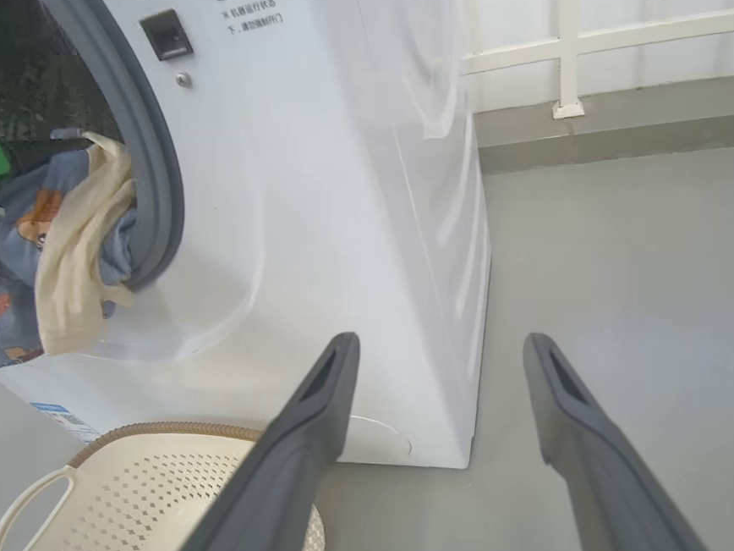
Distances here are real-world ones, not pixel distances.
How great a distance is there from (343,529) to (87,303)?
321mm

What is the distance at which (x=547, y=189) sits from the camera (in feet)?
2.728

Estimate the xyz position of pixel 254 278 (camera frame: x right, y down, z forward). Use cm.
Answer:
(-7.7, 0.2, 30.3)

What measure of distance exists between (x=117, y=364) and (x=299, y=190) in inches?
12.28

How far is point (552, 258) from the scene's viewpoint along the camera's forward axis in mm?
665

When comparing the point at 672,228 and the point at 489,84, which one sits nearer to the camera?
the point at 672,228

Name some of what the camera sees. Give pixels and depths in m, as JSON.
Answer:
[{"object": "clothes", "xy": [66, 236], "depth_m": 0.313}, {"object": "low ledge", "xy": [699, 101], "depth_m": 0.816}, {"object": "basket", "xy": [142, 508], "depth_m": 0.499}, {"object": "washing machine", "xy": [327, 186], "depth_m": 0.230}]

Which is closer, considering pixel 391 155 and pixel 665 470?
pixel 391 155

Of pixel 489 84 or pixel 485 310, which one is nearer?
pixel 485 310

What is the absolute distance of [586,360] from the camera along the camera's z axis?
0.493m

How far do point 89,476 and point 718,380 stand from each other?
27.28 inches

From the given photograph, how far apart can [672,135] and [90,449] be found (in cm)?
111.9

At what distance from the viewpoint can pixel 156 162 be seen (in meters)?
0.272

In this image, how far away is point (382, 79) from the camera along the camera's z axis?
0.233 metres

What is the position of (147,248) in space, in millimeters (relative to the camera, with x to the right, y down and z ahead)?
(-161, -20, 330)

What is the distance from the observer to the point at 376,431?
1.320 ft

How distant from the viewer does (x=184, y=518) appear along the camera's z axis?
0.513m

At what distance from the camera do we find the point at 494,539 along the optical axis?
1.237 feet
